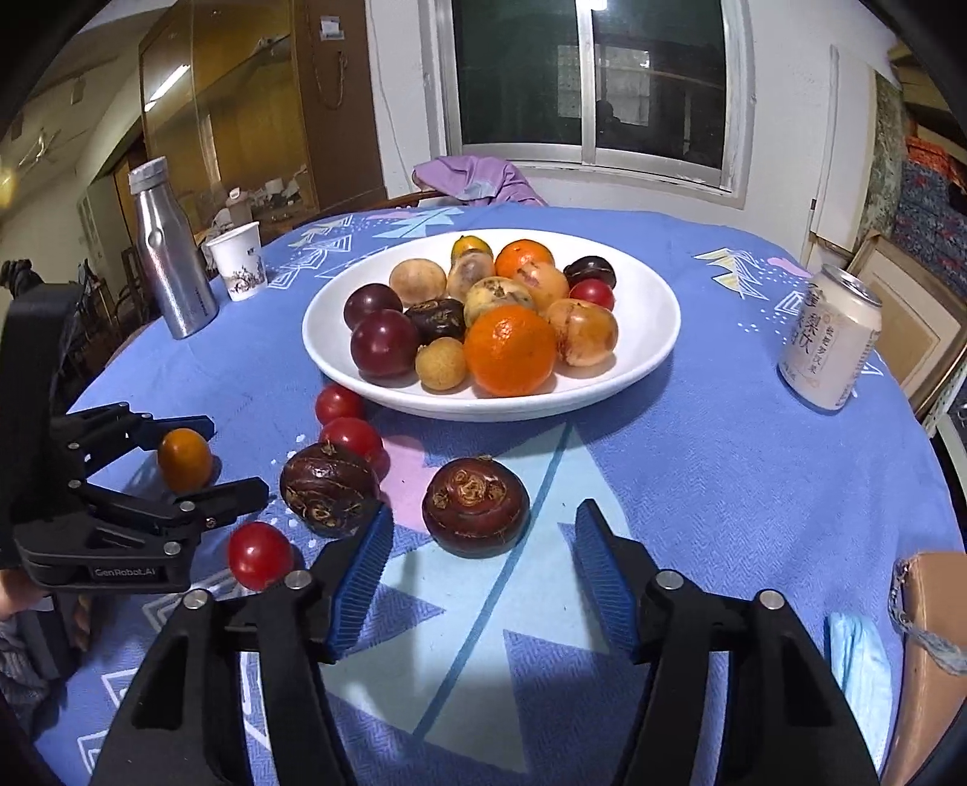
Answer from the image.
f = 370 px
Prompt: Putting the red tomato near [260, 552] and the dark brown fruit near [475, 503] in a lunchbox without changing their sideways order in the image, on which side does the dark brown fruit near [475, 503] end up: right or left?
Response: right

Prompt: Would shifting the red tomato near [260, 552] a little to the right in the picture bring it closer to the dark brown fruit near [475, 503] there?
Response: yes

